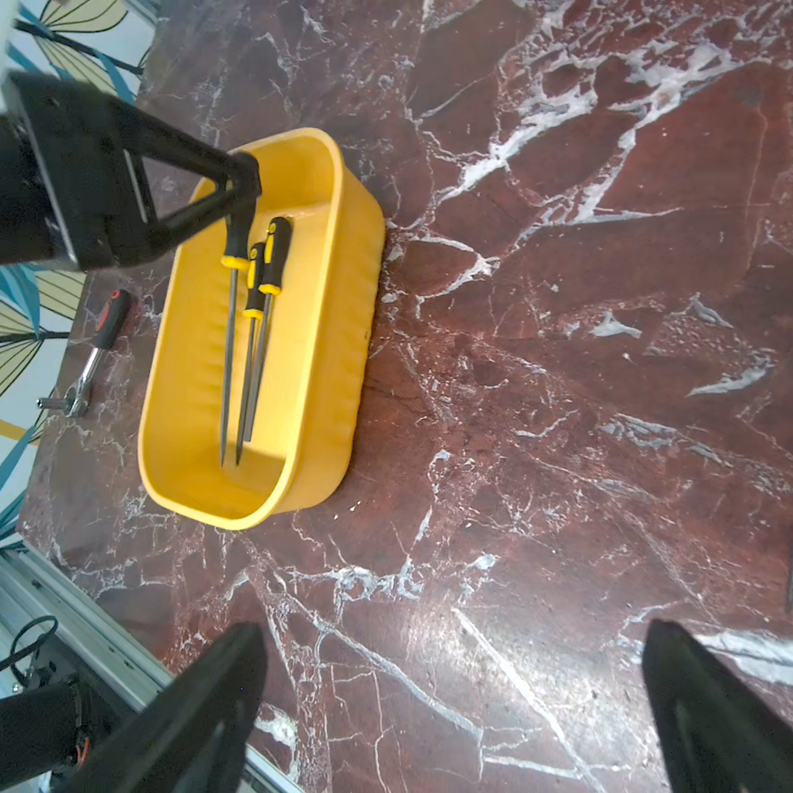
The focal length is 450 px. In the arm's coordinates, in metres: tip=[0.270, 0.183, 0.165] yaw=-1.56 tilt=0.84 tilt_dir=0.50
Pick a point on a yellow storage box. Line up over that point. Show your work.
Yellow storage box: pixel (297, 453)
Spot straight below the gripper: (595, 570)
Error right in the picture ≈ -0.147 m
Error up in the picture ≈ 0.057 m
Picture right, in the arm's axes = (cos(yaw), sin(yaw)) = (cos(-1.56), sin(-1.56)) = (0.011, -1.000)
Picture up, in the arm's axes = (-sin(yaw), cos(yaw)) = (1.000, 0.011)
Move = error right × picture right + error up × picture up = -0.147 × (0.011, -1.000) + 0.057 × (1.000, 0.011) = (0.055, 0.148) m
Target = tip + move = (0.270, 0.183) + (0.055, 0.148) = (0.325, 0.331) m
Distance to move = √(0.055² + 0.148²) = 0.158 m
Lined up to begin with (within 0.02 m)? 0.158 ≥ 0.02, so no
